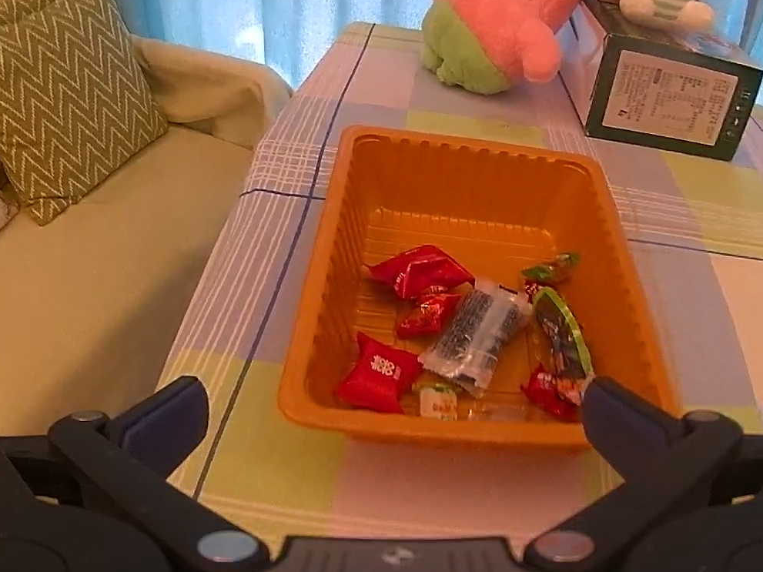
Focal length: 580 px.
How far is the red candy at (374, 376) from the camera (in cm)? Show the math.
Real span ≈ 3.6 cm
Edges: (353, 368), (409, 390)
Span in pixels = √((409 − 353)² + (390 − 368)²) = 60 px
Distance from the camera = focal length × real span / span in pixels = 580 × 3.6 / 60 = 34.8 cm
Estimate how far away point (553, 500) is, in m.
0.308
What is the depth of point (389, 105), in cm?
63.2
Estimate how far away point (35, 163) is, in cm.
89.5
